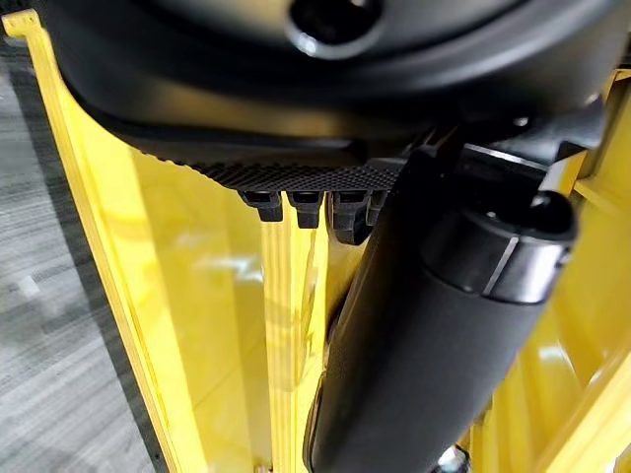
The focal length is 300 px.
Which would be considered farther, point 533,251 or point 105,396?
point 105,396

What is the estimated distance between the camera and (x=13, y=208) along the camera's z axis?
0.573m

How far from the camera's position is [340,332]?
0.087 metres

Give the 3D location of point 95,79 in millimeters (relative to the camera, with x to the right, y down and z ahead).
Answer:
(-43, -31, 55)

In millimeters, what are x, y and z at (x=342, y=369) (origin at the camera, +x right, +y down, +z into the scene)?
(4, 35, 85)

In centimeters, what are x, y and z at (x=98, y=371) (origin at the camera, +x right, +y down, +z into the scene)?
(-60.9, 32.7, 78.8)

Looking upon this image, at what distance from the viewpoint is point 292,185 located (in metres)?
0.095

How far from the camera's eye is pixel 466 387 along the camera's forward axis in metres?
0.073

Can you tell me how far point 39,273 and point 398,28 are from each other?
0.861m

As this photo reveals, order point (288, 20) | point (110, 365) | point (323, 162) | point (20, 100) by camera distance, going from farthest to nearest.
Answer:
point (110, 365), point (20, 100), point (323, 162), point (288, 20)

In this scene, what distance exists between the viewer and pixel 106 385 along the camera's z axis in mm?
822

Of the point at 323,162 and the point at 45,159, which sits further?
the point at 45,159

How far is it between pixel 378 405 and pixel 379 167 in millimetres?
64

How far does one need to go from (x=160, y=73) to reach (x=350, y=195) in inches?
2.91

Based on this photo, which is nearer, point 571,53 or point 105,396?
point 571,53

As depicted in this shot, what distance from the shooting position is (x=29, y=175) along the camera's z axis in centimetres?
58.6

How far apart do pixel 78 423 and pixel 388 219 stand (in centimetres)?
106.2

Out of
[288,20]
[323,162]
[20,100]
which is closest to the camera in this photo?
[288,20]

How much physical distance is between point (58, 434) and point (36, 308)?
1.112ft

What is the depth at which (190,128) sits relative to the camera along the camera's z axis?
0.200 ft

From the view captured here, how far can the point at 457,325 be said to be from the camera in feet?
0.218

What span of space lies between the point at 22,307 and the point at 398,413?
848mm

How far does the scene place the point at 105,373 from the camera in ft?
2.652
